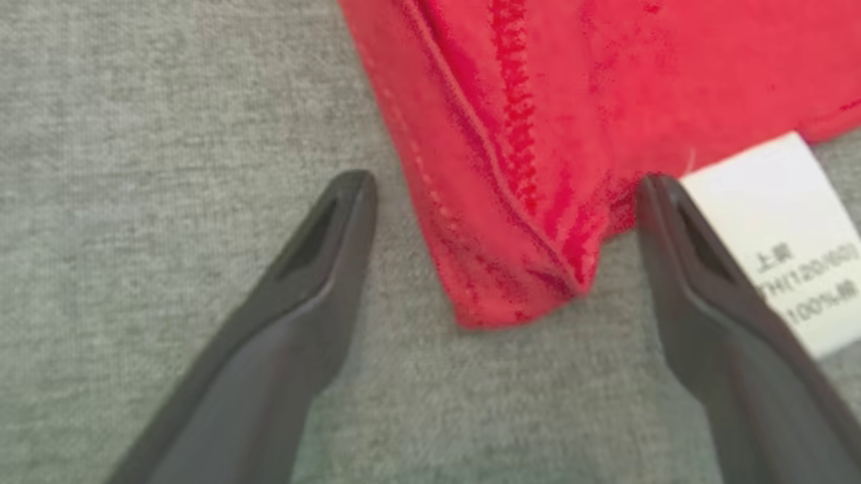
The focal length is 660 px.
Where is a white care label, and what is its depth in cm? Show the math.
Pixel: (794, 240)
Edge pixels: (739, 155), (849, 343)
Span in pixels = √((849 - 739)² + (343 - 155)²) = 218 px
Actual span ≈ 3.2 cm
Depth = focal length · actual span / span in pixels = 660 · 3.2 / 218 = 9.7 cm
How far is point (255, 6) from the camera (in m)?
0.105
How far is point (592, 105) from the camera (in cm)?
9.9
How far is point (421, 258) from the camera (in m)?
0.097
